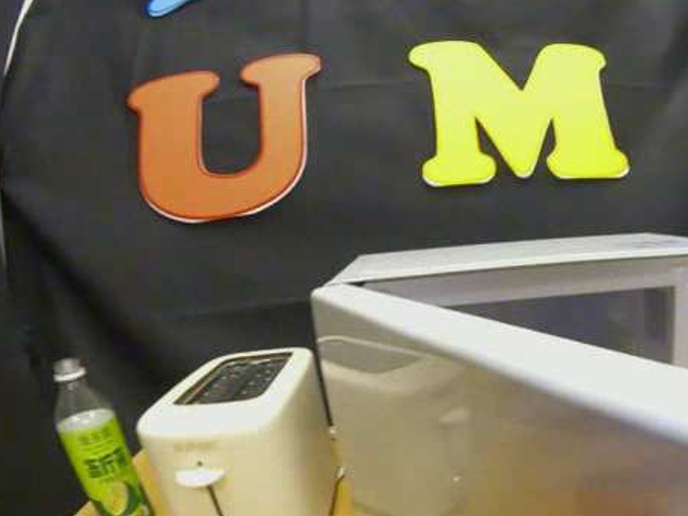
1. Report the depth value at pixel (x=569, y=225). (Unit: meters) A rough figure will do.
0.67
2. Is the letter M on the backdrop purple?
No, the letter M is yellow.
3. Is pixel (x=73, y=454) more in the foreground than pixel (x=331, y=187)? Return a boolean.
True
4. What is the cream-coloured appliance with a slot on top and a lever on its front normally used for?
Toasting bread
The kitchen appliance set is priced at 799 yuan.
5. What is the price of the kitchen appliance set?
The kitchen appliance set costs 799 yuan.
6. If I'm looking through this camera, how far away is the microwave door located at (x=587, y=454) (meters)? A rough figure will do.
0.11
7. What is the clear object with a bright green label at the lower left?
It is a plastic drink bottle.
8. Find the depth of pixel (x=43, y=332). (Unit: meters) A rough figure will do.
0.66
